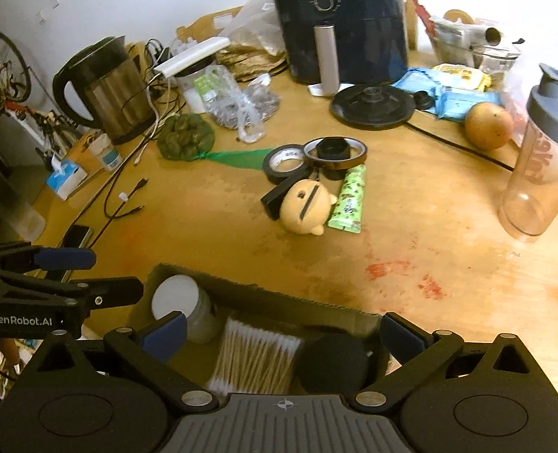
Prompt: As seen in the photo, which lies farther from the camera: the black air fryer located at <339, 18> or the white-lidded jar located at <177, 299>?
Response: The black air fryer

Prompt: As seen in the photo, which lies farther from the camera: the amber tape roll located at <337, 163> or the cardboard box located at <270, 296>?
Response: The amber tape roll

Prompt: As seen in the photo, which lies farther from the camera: the kettle located at <105, 89> or the green packet located at <349, 198>?
Response: The kettle

Prompt: As seen in the photo, which lies farther from the camera: the round fruit located at <489, 125> or the surface at <360, 383>?
Response: The round fruit located at <489, 125>

